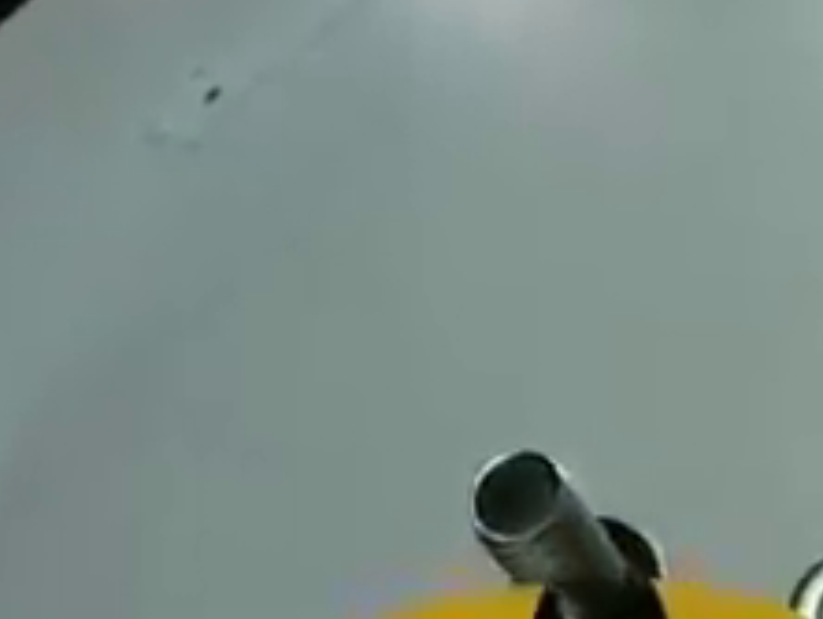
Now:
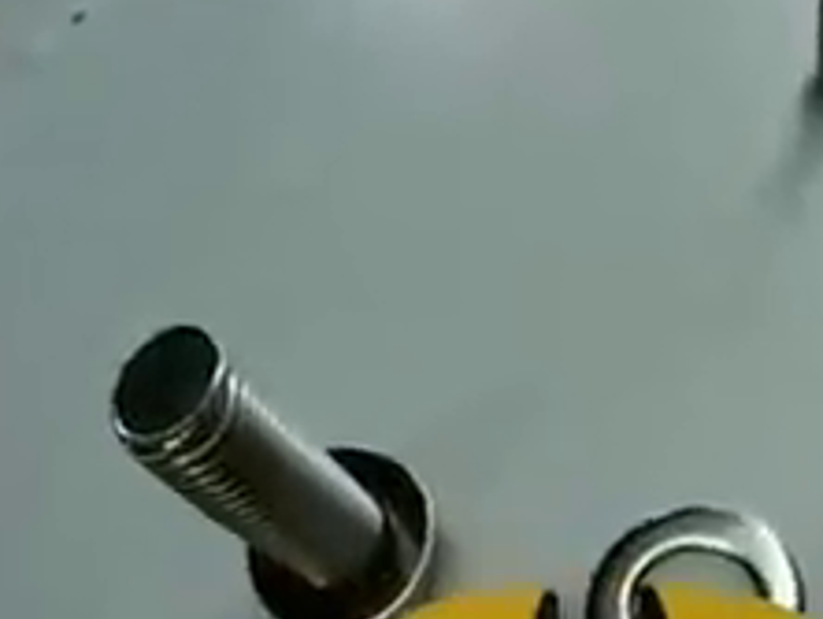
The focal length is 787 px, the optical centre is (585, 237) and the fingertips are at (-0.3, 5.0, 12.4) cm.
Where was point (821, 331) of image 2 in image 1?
out of view
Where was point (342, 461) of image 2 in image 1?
[607, 530]
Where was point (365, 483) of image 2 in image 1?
[618, 546]
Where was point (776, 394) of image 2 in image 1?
out of view
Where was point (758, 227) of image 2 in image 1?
out of view
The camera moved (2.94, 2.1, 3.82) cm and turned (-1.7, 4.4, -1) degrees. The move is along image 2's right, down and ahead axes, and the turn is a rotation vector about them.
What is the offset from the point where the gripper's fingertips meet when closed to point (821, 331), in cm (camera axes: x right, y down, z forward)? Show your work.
Same point in image 1: out of view, so can't triangulate
Depth ≈ 15.4 cm
Right of the camera ≈ 4.8 cm
Down from the camera ≈ 1.9 cm
Offset = (right, down, depth) − fingertips = (4.8, 1.9, 15.4) − (-0.3, 5.0, 12.4) = (5.1, -3.1, 3.0) cm
Between the fingers? no
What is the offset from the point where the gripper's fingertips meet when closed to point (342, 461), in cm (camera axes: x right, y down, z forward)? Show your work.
Same point in image 1: (607, 530)
Lens distortion: too large to triangulate
Depth ≈ 13.4 cm
Right of the camera ≈ -4.4 cm
Down from the camera ≈ 4.1 cm
Offset = (right, down, depth) − fingertips = (-4.4, 4.1, 13.4) − (-0.3, 5.0, 12.4) = (-4.1, -0.9, 1.0) cm
Between the fingers? maybe
